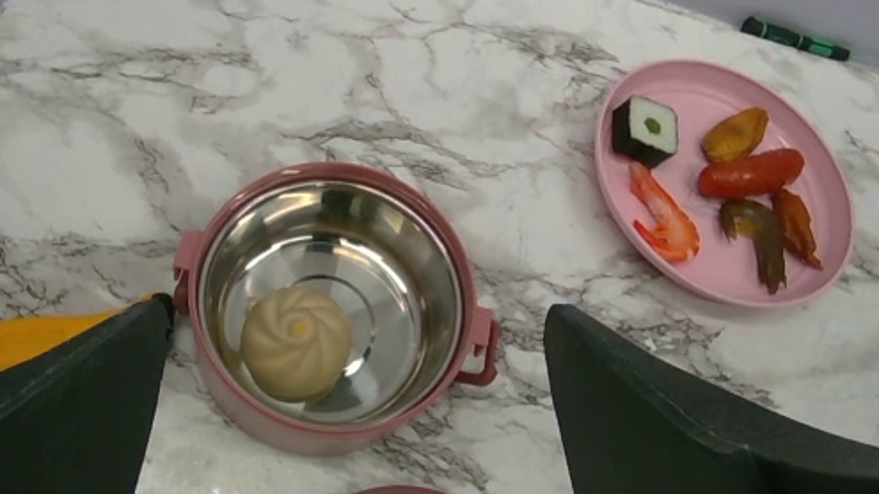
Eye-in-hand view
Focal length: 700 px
(1) Where the food at (647, 127) currently is, that's where the plate at (705, 95) should go; what's the move in the camera's left/right, up/down and forward/back directions?
a. 67 mm right, then 34 mm down, then 55 mm back
b. 67 mm right, then 34 mm up, then 55 mm back
c. 67 mm left, then 34 mm up, then 55 mm back
d. 67 mm left, then 34 mm down, then 55 mm back
Solution: d. 67 mm left, then 34 mm down, then 55 mm back
(2) Does the food at (647, 127) have a width below 88 mm?
a. Yes
b. No
Solution: a. Yes
